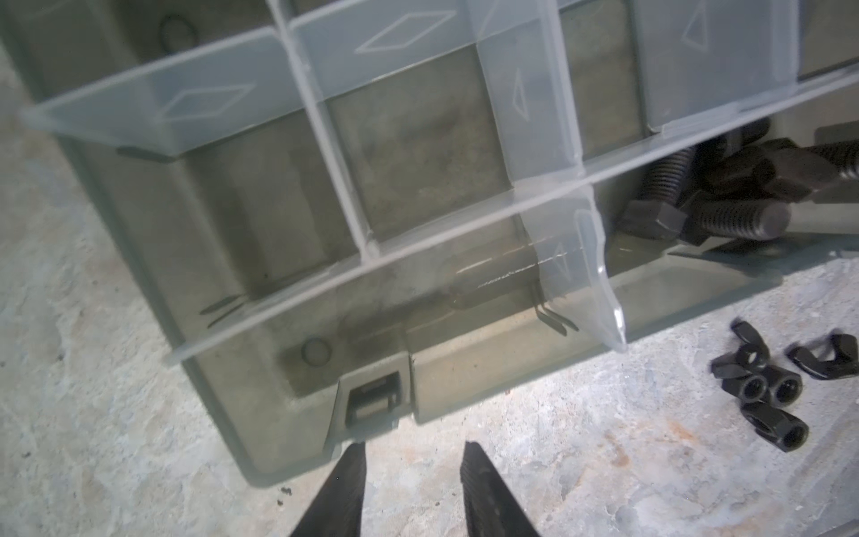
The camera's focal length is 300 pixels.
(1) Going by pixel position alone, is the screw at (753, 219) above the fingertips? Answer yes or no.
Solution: yes
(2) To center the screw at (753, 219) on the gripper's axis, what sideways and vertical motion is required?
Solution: right 13.9 cm, then up 5.4 cm
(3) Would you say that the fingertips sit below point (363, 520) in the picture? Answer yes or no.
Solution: no
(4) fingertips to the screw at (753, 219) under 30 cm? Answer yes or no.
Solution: yes
